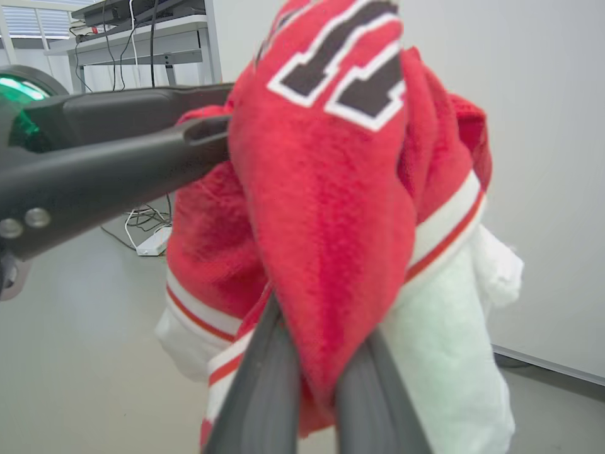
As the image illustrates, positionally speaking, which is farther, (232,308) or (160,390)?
(160,390)

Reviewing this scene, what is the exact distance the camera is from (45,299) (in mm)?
1030

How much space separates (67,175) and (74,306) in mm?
1157

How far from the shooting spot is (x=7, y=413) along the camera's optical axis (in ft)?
2.169

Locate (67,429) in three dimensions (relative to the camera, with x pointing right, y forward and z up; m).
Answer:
(-0.472, 0.621, -0.405)

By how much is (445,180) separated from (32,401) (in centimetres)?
96.1

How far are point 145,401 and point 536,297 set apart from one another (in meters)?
0.816

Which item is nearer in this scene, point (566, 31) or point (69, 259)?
point (566, 31)

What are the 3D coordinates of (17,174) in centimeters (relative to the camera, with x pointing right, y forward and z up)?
(-6.2, 6.9, 1.1)

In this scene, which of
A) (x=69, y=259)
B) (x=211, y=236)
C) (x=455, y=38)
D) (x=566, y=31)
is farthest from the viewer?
(x=69, y=259)

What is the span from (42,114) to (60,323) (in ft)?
3.502

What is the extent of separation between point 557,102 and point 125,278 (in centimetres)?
126.0

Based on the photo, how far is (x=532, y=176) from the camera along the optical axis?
0.478 meters

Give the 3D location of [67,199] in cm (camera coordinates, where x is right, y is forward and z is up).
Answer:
(-5.4, 7.2, 0.6)

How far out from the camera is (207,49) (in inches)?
37.10

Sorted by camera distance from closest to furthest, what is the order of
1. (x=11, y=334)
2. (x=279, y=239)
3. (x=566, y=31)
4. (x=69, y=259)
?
(x=279, y=239) < (x=566, y=31) < (x=11, y=334) < (x=69, y=259)

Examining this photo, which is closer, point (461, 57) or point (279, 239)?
point (279, 239)

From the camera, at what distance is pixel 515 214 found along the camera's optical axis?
513 mm

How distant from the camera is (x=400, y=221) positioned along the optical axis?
6.8 cm

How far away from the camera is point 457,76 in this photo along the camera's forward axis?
1.584 feet

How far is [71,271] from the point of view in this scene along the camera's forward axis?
1.177 metres

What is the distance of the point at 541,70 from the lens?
42.0 cm

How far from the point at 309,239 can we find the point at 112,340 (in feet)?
3.189
